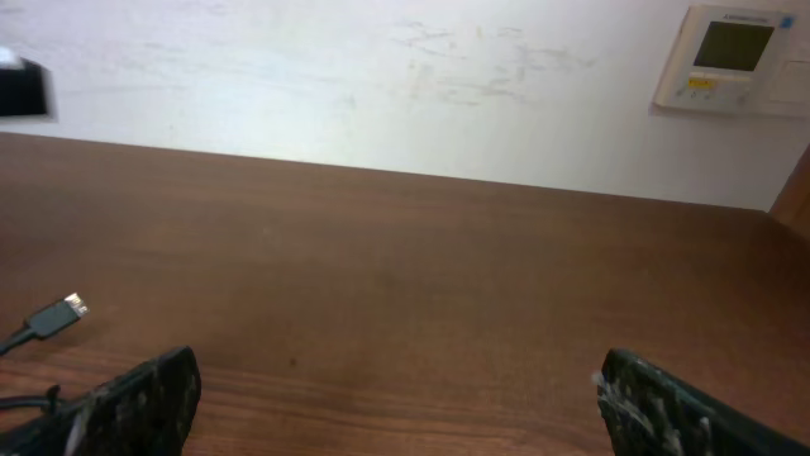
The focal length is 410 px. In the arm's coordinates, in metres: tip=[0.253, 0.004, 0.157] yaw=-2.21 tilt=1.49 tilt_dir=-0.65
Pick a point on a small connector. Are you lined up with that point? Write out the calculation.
Small connector: at (68, 309)
Going straight down, the gripper lands: below the picture
Gap right in the picture ≈ -0.227 m
Gap up in the picture ≈ 0.158 m
Picture right, in the arm's axes = (cos(yaw), sin(yaw)) = (cos(-2.21), sin(-2.21)) = (-0.597, -0.803)
Picture up, in the arm's axes = (-sin(yaw), cos(yaw)) = (0.803, -0.597)
Move = gap right × picture right + gap up × picture up = -0.227 × (-0.597, -0.803) + 0.158 × (0.803, -0.597) = (0.262, 0.088) m
New position = tip + move = (0.253, 0.004) + (0.262, 0.088) = (0.515, 0.092) m
Length of the move = √(0.262² + 0.088²) = 0.276 m
Lined up (within 0.02 m)? 0.276 ≥ 0.02, so no
